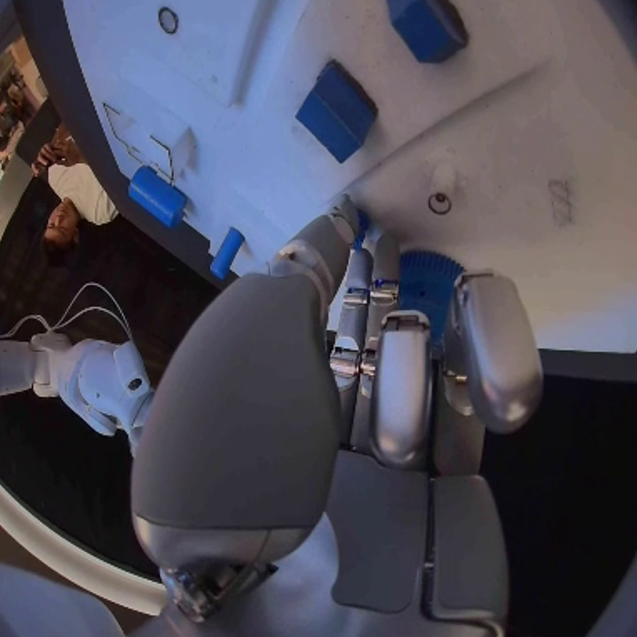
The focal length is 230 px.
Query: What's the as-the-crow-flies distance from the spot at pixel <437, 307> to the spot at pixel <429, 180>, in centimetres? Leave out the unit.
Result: 6.2
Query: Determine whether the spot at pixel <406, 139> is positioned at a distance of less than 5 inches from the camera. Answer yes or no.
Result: Yes.
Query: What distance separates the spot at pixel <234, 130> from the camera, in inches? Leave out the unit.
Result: 4.3
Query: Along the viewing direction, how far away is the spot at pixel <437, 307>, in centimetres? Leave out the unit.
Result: 12.5
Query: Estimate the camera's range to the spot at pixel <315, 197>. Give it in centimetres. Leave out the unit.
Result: 12.3
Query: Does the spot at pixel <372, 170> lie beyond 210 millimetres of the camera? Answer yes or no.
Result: No.
